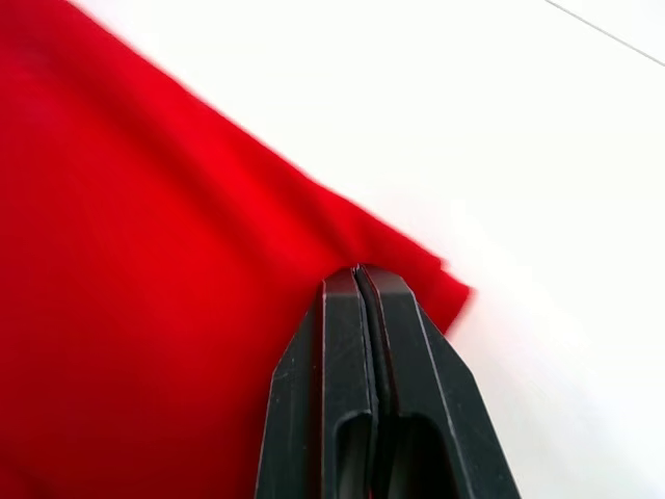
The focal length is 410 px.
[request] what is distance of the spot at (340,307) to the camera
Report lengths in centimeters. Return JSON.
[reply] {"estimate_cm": 7}
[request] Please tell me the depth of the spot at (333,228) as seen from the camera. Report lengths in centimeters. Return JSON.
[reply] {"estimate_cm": 10}
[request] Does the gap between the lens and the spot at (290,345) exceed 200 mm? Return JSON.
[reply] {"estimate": false}
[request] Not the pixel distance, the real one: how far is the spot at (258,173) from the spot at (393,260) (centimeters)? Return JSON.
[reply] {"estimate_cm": 4}
